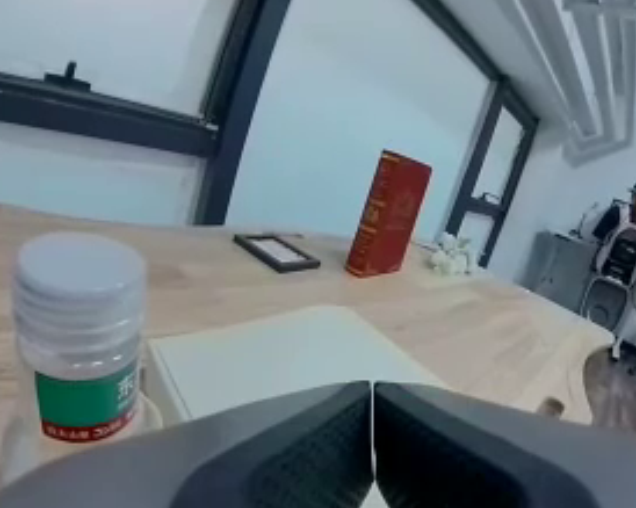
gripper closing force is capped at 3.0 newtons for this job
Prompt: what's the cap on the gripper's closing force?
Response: the closing force is capped at 3.0 newtons.

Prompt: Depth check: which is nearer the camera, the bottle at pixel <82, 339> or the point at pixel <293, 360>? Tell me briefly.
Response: Should be the bottle.

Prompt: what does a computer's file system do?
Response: it organises how files are stored on a drive and keeps track of where to find them.

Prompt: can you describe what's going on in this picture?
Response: a dark two-fingered gripper is reaching over a light wooden table by some large framed windows. on the table there's a clear jar with a white lid, a pale flat box-like item, a small dark frame, a standing red book and some white flowers. there's more furniture off to the right in the background.

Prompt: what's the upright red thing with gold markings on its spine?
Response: it looks like a thick hardcover book.

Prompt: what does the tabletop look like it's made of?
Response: light-coloured wood

